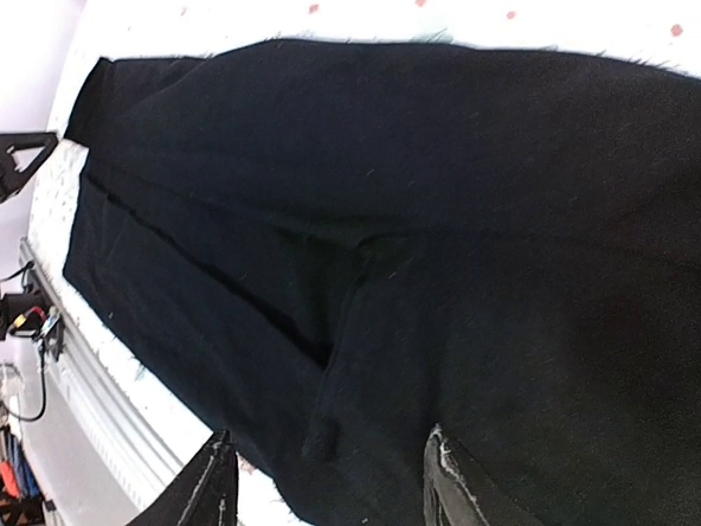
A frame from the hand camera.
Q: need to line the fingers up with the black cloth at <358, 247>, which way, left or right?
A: right
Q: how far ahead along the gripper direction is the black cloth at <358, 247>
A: 11.6 cm
